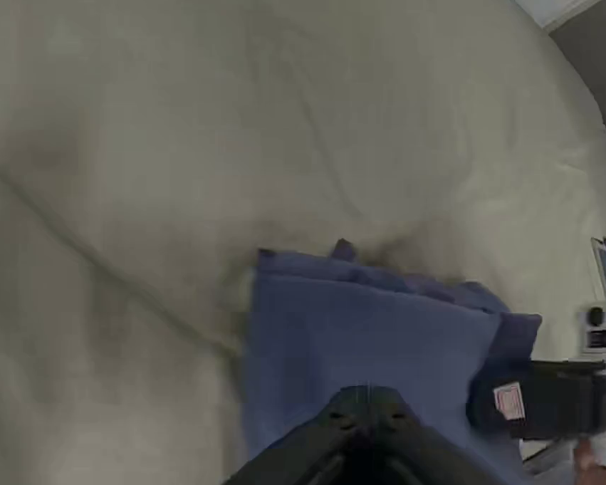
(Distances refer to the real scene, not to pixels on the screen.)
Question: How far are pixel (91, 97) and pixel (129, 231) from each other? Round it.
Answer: 7 cm.

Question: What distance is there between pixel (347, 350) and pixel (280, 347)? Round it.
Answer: 3 cm.

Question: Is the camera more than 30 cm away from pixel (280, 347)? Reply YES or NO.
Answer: NO.

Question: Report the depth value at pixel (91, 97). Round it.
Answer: 17 cm.

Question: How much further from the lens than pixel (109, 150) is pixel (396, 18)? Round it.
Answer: 21 cm.

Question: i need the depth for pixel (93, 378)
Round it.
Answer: 13 cm.

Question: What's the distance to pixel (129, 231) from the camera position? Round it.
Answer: 16 cm.

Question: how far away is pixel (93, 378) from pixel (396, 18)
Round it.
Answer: 41 cm.

